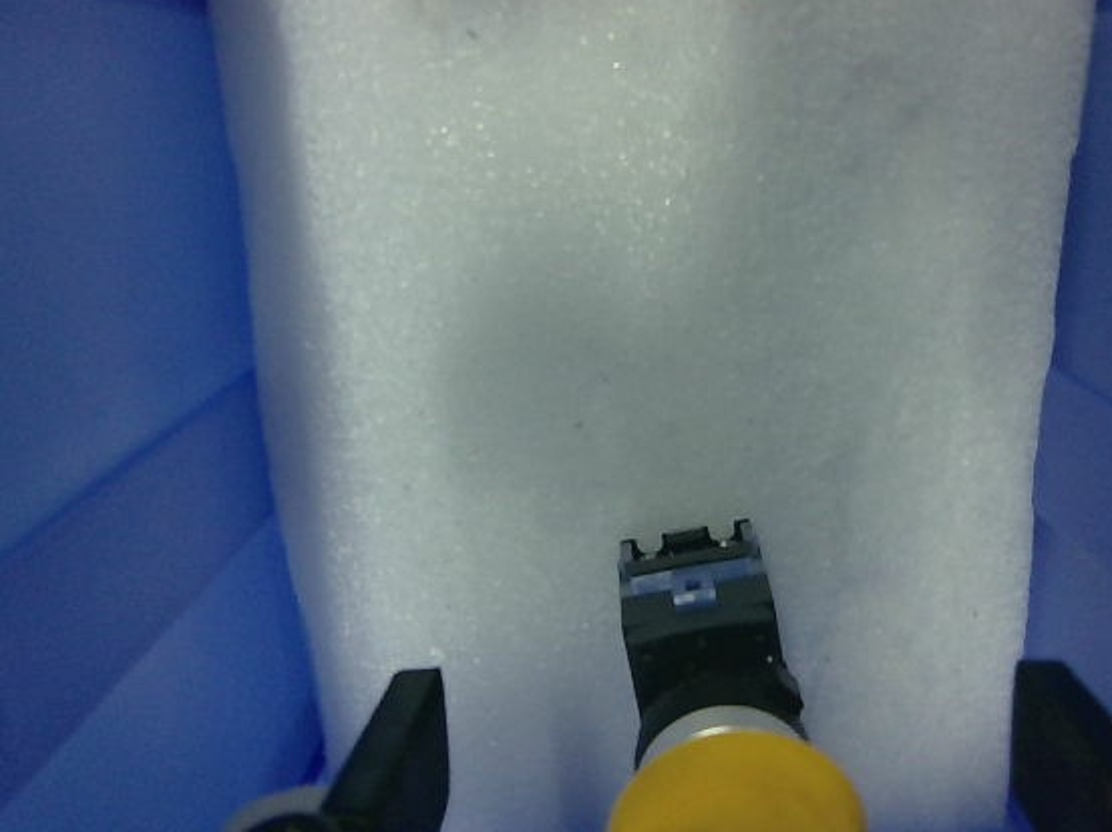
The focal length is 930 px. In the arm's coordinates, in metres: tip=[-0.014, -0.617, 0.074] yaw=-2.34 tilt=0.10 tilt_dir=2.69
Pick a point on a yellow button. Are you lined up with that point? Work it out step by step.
Yellow button: pixel (738, 780)
Where the gripper would land: (721, 687)
Gap right in the picture ~ 0.000 m
Gap up in the picture ~ 0.000 m
Picture right, in the arm's axes = (cos(yaw), sin(yaw)) = (cos(-2.34), sin(-2.34)) = (-0.696, -0.718)
Picture up, in the arm's axes = (-sin(yaw), cos(yaw)) = (0.718, -0.696)
Move = gap right * picture right + gap up * picture up = 0.000 * (-0.696, -0.718) + 0.000 * (0.718, -0.696) = (0.000, 0.000) m
New position = tip + move = (-0.014, -0.617) + (0.000, 0.000) = (-0.014, -0.617) m
Length of the move = sqrt(0.000**2 + 0.000**2) = 0.000 m
Lined up (within 0.02 m)? 0.000 < 0.02, so yes
